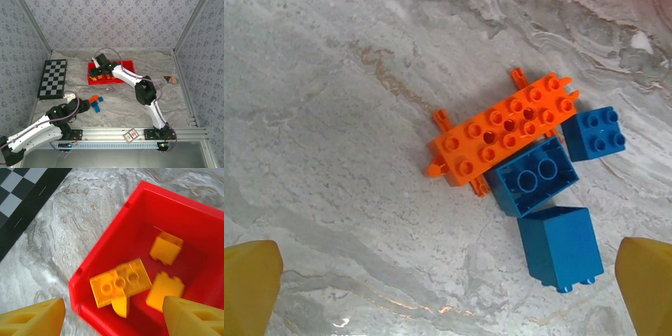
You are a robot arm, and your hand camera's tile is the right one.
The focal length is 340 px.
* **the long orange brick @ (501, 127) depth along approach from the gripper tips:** 11.9 cm
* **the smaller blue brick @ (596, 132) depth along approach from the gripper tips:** 13.3 cm
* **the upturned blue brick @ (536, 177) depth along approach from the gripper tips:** 10.6 cm
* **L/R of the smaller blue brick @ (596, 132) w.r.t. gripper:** Right
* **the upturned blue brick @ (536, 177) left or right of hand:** Right
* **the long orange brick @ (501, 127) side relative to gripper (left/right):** Right
